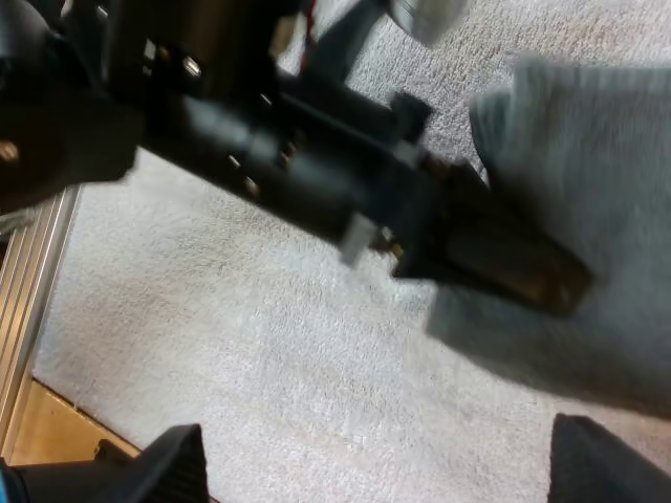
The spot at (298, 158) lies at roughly 0.23 m from the camera.
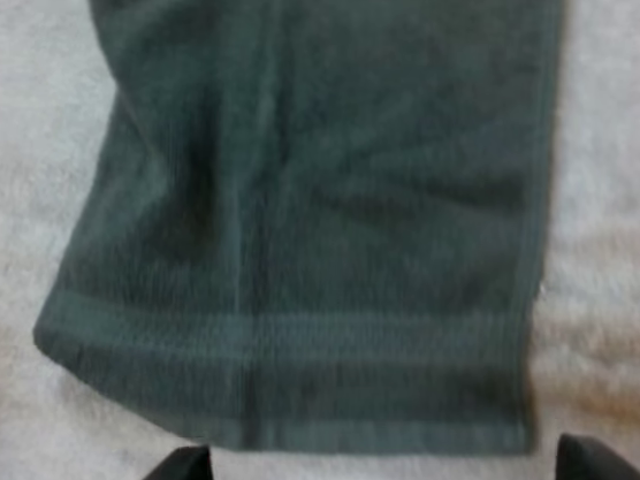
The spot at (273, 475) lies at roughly 0.38 m from the camera.
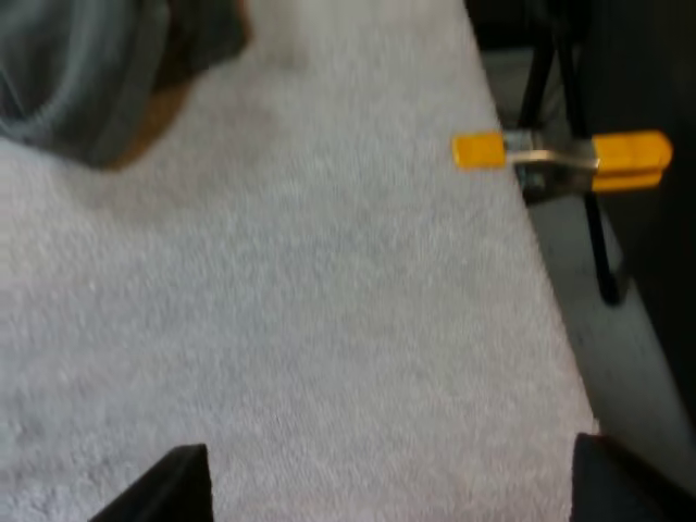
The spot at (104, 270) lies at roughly 0.41 m from the camera.
